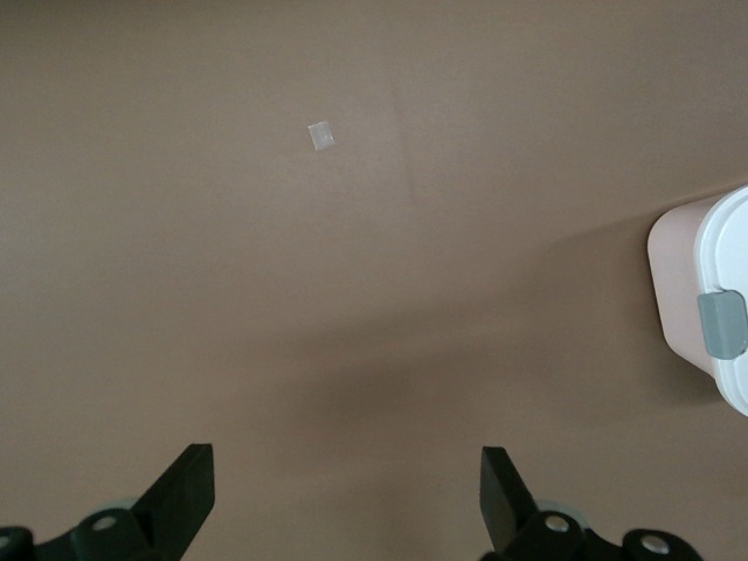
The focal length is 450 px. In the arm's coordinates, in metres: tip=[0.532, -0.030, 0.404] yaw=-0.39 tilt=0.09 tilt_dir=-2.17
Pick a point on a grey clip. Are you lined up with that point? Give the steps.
Grey clip: pixel (722, 312)
Going straight down, the gripper lands at: (375, 278)
Offset right in the image: about 0.325 m
Offset up in the image: about -0.013 m
Image right, in the arm's axes = (cos(yaw), sin(yaw)) = (cos(-0.39), sin(-0.39)) = (0.925, -0.380)
Image up, in the arm's axes = (-sin(yaw), cos(yaw)) = (0.380, 0.925)
Move = offset right * image right + offset up * image up = 0.325 * (0.925, -0.380) + (-0.013) * (0.380, 0.925) = (0.296, -0.136) m
New position = tip + move = (0.532, -0.030) + (0.296, -0.136) = (0.828, -0.166) m
Distance to move = sqrt(0.296^2 + (-0.136)^2) = 0.326 m
Lined up (within 0.02 m)? 0.326 >= 0.02, so no
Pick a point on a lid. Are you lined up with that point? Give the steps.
Lid: pixel (720, 250)
Going straight down, the gripper lands at: (375, 278)
Offset right in the image: about 0.323 m
Offset up in the image: about 0.044 m
Image right, in the arm's axes = (cos(yaw), sin(yaw)) = (cos(-0.39), sin(-0.39)) = (0.925, -0.380)
Image up, in the arm's axes = (-sin(yaw), cos(yaw)) = (0.380, 0.925)
Move = offset right * image right + offset up * image up = 0.323 * (0.925, -0.380) + 0.044 * (0.380, 0.925) = (0.315, -0.082) m
New position = tip + move = (0.532, -0.030) + (0.315, -0.082) = (0.847, -0.112) m
Distance to move = sqrt(0.315^2 + (-0.082)^2) = 0.325 m
Lined up (within 0.02 m)? 0.325 >= 0.02, so no
